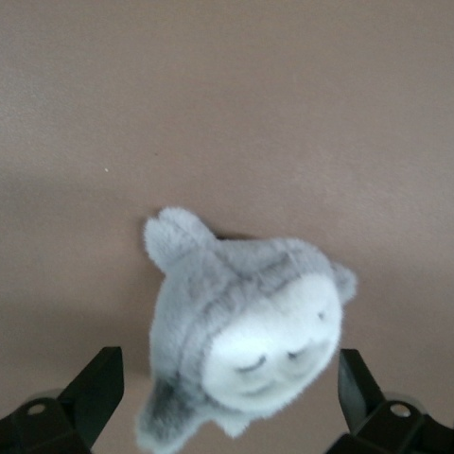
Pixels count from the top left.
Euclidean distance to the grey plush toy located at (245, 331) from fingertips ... 34 mm
